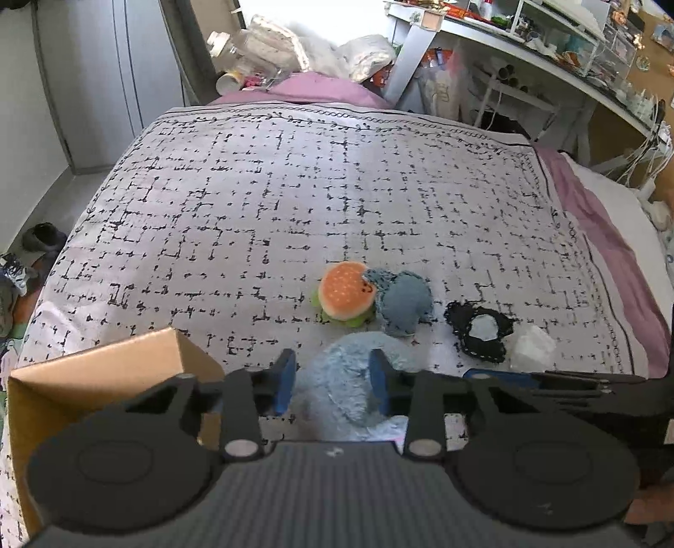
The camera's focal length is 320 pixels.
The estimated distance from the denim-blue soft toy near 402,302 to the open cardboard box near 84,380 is 258 mm.
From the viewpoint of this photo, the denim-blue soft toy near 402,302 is 264 mm away.
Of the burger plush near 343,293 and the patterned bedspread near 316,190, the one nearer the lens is the burger plush.
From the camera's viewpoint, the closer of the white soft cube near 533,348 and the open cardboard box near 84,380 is the open cardboard box.
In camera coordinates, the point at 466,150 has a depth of 487 mm.
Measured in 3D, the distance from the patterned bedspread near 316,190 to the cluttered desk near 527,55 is 578 mm.
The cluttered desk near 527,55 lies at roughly 445 mm from the camera.
